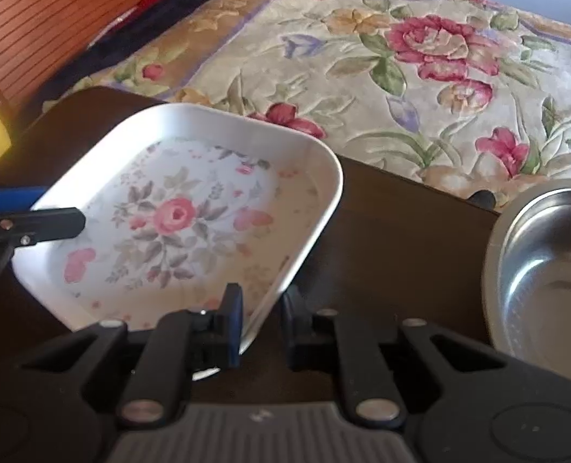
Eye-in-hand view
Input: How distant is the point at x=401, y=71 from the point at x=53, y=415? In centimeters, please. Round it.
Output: about 78 cm
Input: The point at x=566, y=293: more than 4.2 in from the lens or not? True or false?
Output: true
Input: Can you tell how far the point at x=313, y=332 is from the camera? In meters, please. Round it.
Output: about 0.10 m
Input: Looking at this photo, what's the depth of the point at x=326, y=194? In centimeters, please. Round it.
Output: about 18 cm
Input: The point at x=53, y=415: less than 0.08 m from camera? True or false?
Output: true
